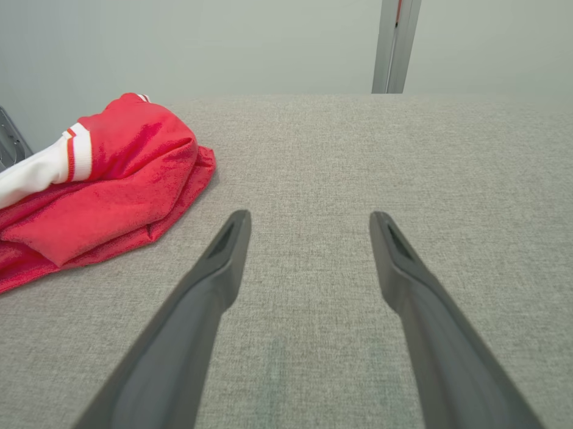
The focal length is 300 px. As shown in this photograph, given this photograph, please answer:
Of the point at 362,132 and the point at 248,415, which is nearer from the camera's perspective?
the point at 248,415

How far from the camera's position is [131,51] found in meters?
0.66

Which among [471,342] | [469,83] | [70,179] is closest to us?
[471,342]

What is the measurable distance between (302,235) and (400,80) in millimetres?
605

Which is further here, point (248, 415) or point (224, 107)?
point (224, 107)

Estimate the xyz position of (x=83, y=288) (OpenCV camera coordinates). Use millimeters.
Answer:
(-121, 45, 183)

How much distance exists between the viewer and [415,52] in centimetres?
60.4

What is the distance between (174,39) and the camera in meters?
0.64

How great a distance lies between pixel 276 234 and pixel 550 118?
323 millimetres

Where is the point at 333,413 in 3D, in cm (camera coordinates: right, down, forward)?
(2.1, 8.7, 13.0)

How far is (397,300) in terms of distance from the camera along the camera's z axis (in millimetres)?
83

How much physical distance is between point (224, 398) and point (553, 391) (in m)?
0.15

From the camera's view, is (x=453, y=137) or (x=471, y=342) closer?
(x=471, y=342)

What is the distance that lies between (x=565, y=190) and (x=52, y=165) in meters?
0.35

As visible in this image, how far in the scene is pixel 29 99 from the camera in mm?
766

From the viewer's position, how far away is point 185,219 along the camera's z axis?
0.21 meters

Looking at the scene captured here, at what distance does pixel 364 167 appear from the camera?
24.1 cm

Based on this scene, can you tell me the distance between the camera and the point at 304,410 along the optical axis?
132mm

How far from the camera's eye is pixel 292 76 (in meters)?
0.67

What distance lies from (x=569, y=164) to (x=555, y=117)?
0.11m

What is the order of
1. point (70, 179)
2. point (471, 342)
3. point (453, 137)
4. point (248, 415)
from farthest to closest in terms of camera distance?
point (453, 137), point (70, 179), point (248, 415), point (471, 342)

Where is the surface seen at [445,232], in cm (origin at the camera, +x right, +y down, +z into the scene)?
(10.3, 1.1, 18.8)

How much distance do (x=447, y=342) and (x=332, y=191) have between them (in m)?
0.17
